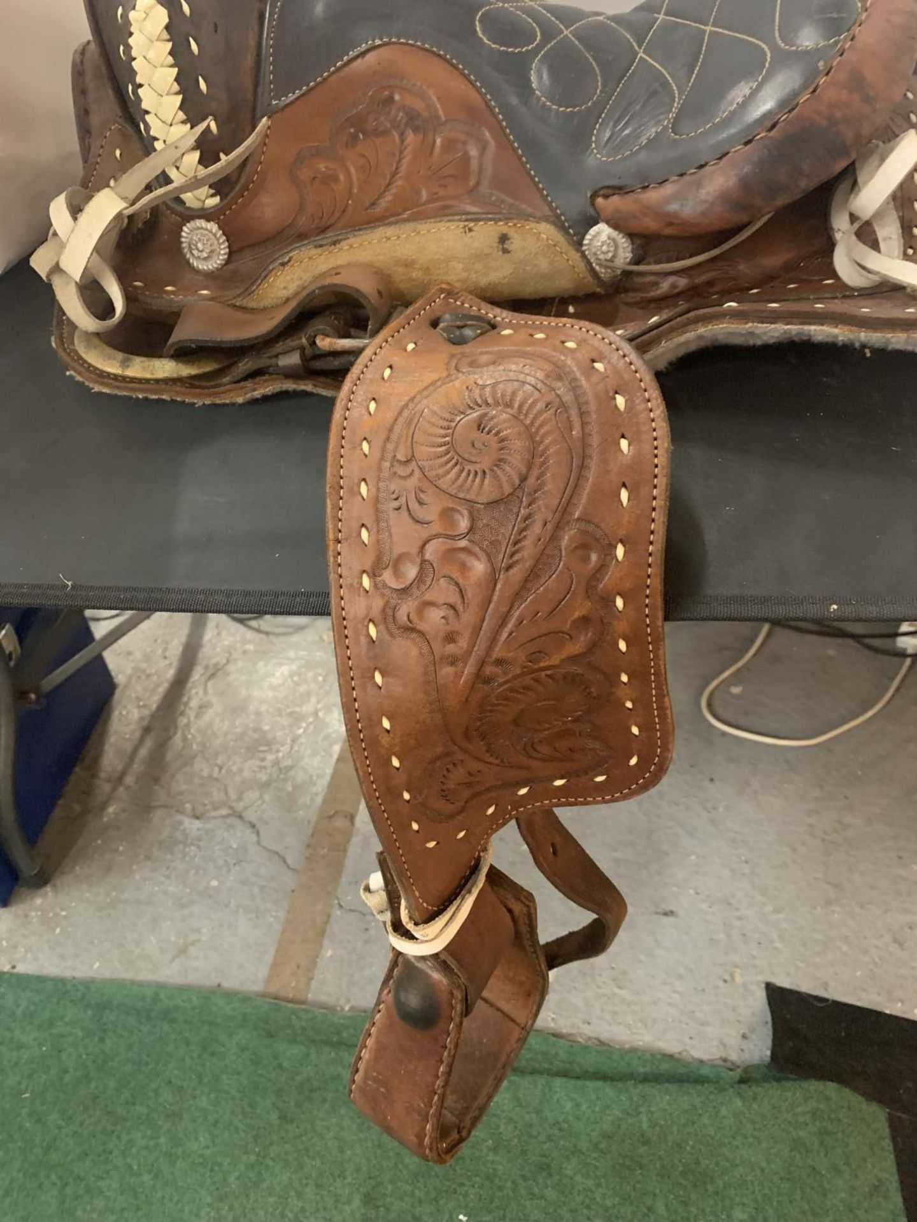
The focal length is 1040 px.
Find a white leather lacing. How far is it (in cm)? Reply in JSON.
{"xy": [107, 221], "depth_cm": 80.7}
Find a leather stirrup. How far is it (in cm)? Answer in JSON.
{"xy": [487, 667], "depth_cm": 63.1}
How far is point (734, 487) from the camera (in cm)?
79.1
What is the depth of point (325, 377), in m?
0.872
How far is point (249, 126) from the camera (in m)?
0.820
